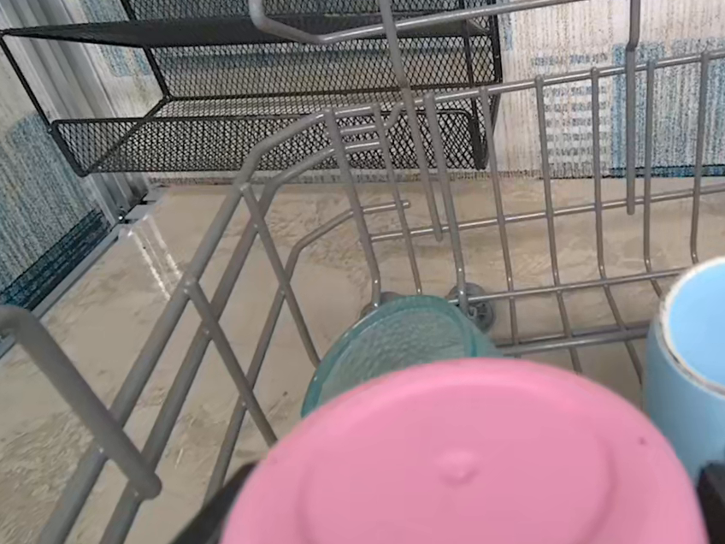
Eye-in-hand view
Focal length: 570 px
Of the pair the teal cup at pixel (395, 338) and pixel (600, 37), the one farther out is pixel (600, 37).
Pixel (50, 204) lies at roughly 24.6 in from the camera.
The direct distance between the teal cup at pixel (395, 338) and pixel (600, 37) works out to 14.2 in.
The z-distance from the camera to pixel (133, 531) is 14.0 in.
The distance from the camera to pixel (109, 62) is 23.0 in.
